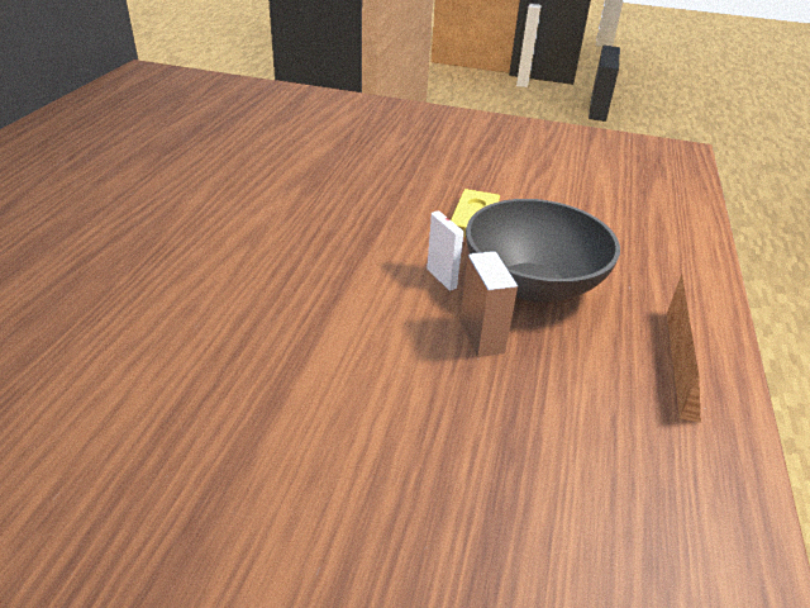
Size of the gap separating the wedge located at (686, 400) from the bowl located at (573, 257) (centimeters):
6.0
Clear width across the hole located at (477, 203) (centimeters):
2.2
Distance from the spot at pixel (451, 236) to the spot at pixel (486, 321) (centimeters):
10.8
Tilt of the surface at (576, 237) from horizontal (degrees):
57
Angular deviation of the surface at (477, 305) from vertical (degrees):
0
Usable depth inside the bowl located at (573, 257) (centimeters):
5.3
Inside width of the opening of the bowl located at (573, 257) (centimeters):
14.1
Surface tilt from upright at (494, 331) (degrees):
0
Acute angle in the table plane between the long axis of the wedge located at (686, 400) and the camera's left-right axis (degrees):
77
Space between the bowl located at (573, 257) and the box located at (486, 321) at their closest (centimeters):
0.5
